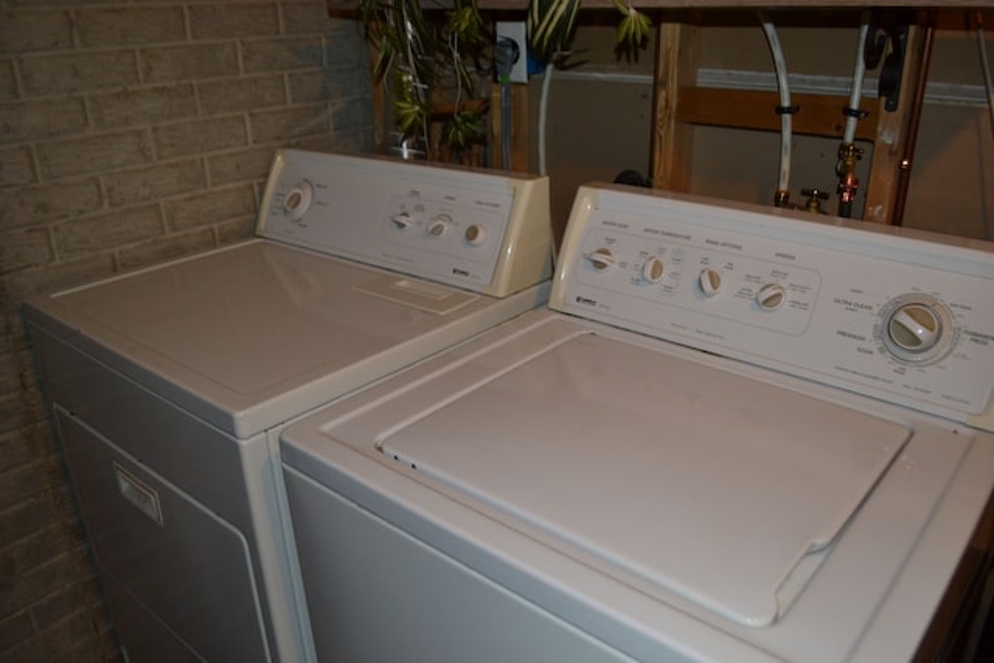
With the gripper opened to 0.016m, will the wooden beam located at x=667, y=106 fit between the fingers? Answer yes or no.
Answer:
No
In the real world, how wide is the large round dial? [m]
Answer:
0.08
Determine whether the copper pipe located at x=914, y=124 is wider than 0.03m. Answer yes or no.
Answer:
No
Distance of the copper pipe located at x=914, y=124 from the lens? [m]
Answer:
1.41
